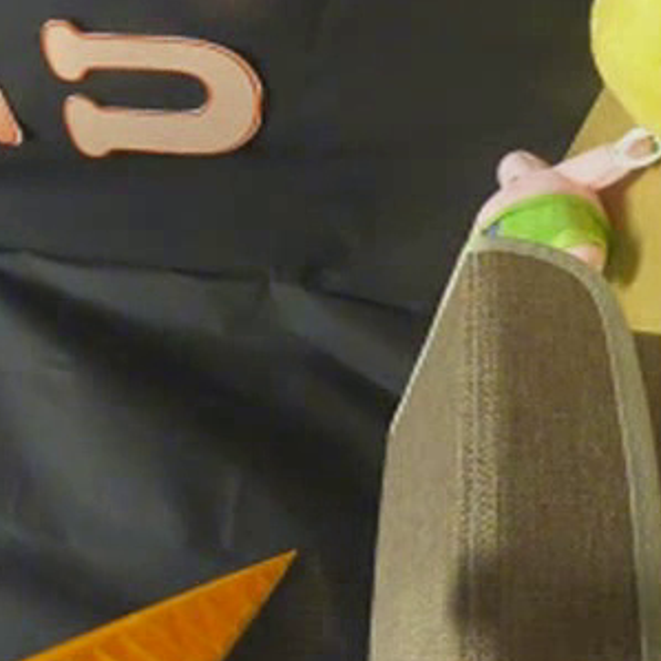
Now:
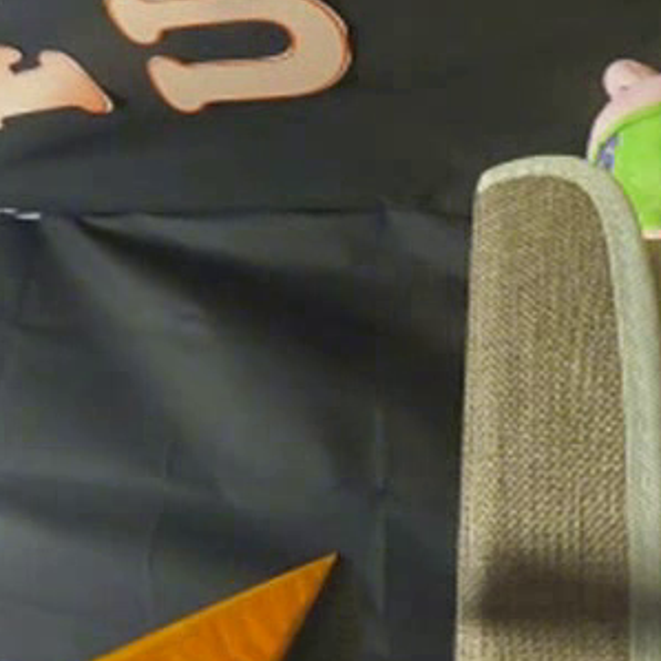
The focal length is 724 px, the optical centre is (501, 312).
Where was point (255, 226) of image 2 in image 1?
[135, 280]
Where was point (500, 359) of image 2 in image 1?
moved
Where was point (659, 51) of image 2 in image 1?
[553, 146]
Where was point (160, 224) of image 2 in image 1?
[44, 264]
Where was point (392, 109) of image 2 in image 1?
[288, 179]
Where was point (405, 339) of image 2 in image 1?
[270, 410]
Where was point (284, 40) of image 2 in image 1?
[200, 96]
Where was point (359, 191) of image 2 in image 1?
[242, 258]
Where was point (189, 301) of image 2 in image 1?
[59, 346]
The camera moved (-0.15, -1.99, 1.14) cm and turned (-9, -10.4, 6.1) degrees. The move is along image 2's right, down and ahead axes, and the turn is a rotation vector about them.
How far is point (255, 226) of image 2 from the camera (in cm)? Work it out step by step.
Match in image 1: (135, 280)
Lens distortion: too large to triangulate
Depth ≈ 118.0 cm
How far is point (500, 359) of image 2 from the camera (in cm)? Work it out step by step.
Match in image 1: it moved, so can't triangulate
Depth ≈ 14.8 cm
